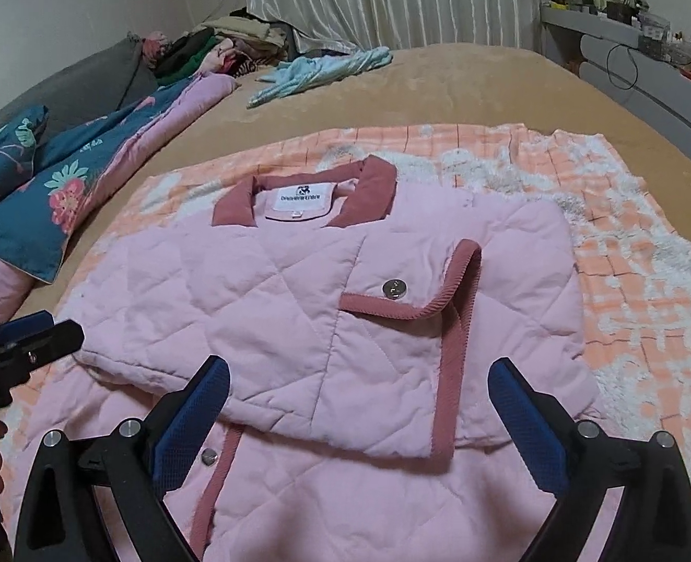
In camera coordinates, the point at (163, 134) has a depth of 86.6 cm.
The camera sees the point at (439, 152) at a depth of 41.9 cm.
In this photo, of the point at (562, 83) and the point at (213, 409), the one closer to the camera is the point at (213, 409).
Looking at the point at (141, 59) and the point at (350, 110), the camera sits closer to the point at (350, 110).
